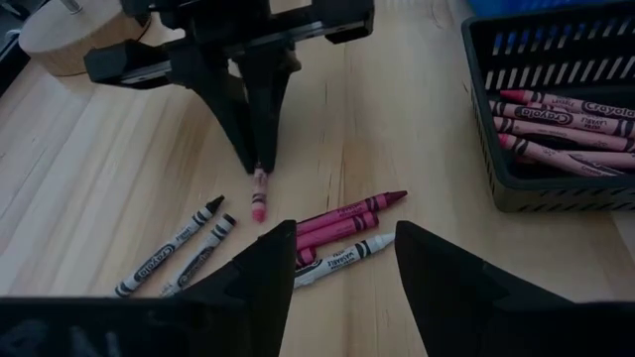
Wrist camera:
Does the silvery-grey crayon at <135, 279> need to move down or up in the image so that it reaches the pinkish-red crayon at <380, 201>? Up
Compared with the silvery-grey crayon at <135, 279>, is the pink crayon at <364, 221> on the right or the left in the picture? Right
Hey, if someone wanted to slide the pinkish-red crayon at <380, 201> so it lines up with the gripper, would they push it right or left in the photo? Left
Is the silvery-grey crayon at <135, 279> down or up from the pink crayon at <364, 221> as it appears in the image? Down
